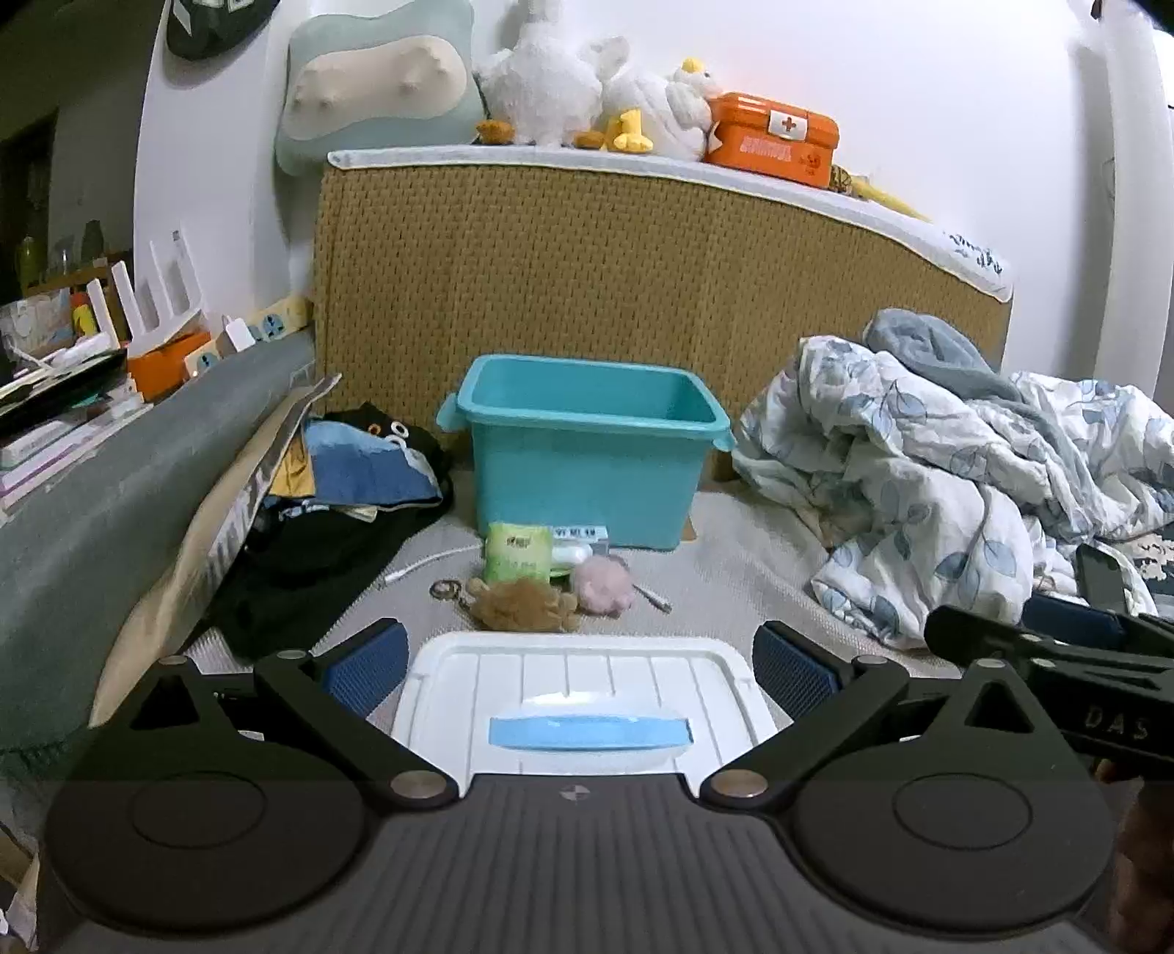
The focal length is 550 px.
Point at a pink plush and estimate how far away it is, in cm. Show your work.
Pixel: (605, 583)
Edges: (591, 555), (614, 616)
Size in pixels = √((614 - 591)² + (616 - 555)²) = 65 px
Actual size ≈ 5.8 cm
Depth = focal length · actual size / size in pixels = 550 · 5.8 / 65 = 49.1 cm
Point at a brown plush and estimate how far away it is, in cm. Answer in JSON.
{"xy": [524, 603], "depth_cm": 42.2}
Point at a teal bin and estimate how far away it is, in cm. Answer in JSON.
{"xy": [587, 448], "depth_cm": 51.2}
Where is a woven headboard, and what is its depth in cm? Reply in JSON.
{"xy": [624, 279], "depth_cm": 69.6}
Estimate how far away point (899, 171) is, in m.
0.783
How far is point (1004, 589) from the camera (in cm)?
36.1
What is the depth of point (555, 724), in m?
0.349
